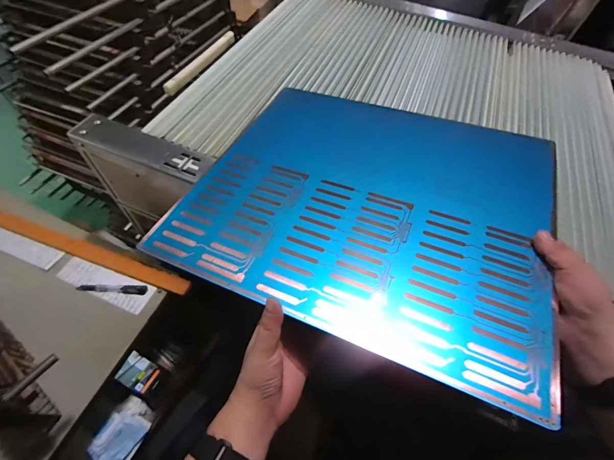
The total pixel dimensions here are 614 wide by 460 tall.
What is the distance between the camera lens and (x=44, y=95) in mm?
785

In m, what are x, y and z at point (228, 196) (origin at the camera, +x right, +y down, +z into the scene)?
(-0.113, -0.048, 0.449)

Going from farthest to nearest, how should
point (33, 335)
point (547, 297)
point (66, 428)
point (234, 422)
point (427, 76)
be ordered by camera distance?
point (427, 76) > point (33, 335) > point (66, 428) > point (547, 297) > point (234, 422)

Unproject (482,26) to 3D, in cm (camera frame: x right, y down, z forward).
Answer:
(45.3, -52.5, 80.7)

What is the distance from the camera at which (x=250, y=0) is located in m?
1.189

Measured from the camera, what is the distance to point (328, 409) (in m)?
0.814

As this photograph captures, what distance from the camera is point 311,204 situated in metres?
0.433

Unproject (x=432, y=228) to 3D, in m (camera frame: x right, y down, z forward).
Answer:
(0.160, -0.002, 0.399)

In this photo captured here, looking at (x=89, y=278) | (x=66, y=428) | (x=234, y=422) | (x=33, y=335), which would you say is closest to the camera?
(x=234, y=422)

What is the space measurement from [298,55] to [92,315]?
667 mm

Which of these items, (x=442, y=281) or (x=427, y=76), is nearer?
(x=442, y=281)

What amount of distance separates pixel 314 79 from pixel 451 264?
0.467 meters

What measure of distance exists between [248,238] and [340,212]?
12.8cm

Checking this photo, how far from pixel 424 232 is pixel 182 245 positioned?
30.7 cm

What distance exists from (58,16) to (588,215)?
1.114 metres

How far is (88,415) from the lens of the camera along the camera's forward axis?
0.622m

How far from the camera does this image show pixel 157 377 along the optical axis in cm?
71.0

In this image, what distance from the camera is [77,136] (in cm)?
49.8

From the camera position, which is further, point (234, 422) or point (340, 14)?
point (340, 14)

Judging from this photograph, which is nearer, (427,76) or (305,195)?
(305,195)

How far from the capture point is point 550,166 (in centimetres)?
44.6

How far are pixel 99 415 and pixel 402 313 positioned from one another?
2.194 ft

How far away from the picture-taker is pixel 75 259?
2.126 feet
